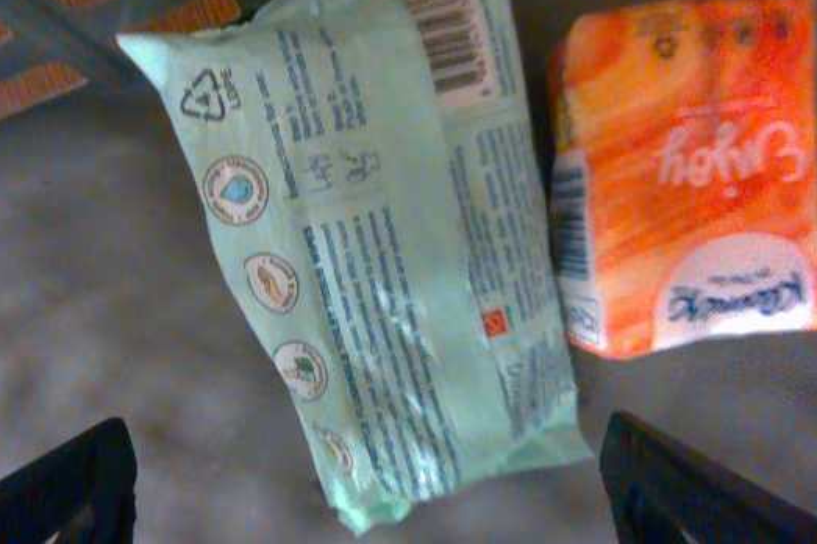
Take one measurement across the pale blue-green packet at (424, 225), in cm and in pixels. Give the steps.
Real size ≈ 6.6 cm
Edges: (231, 287), (539, 189)
Apparent size = √((539 - 231)² + (287 - 189)²) = 323 px
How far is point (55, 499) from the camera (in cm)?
7.2
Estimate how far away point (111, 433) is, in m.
0.087
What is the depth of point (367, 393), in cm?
9.8
